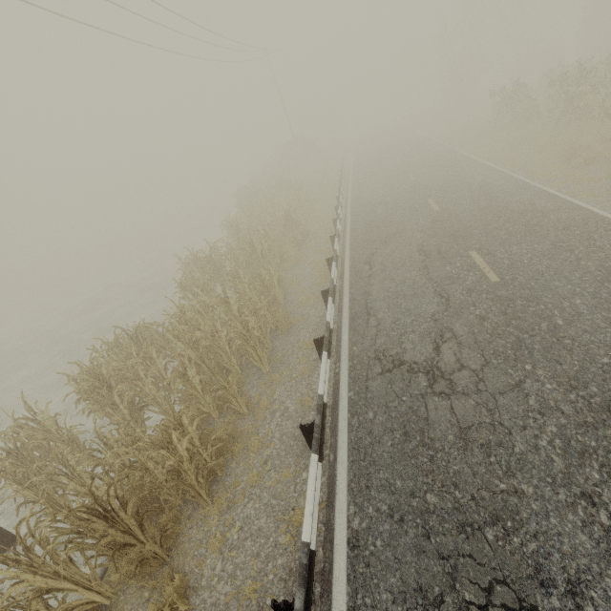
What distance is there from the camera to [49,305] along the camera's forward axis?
20953mm

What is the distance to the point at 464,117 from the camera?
103 feet

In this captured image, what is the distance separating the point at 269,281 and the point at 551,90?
28407 mm

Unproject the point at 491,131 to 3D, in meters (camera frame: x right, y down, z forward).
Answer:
(12.95, -12.15, 21.31)

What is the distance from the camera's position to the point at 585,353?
16.2 ft

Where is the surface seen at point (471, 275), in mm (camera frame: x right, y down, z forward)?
(4168, -757, 7688)

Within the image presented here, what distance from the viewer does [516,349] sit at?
5395 millimetres

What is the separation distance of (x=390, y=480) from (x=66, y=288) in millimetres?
28190

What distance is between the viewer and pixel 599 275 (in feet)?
20.9

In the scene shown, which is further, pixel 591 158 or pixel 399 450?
pixel 591 158

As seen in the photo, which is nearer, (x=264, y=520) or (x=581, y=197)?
(x=264, y=520)

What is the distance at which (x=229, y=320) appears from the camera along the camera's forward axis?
796 centimetres

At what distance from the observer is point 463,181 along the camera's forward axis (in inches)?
556

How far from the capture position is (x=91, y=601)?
408 centimetres

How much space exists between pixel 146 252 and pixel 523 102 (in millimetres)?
29763

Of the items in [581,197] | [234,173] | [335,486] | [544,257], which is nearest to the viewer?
[335,486]

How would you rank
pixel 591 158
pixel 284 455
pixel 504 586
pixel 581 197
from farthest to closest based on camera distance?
1. pixel 591 158
2. pixel 581 197
3. pixel 284 455
4. pixel 504 586

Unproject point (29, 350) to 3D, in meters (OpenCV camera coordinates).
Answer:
(-13.26, 2.18, 14.66)

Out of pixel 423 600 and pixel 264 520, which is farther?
pixel 264 520
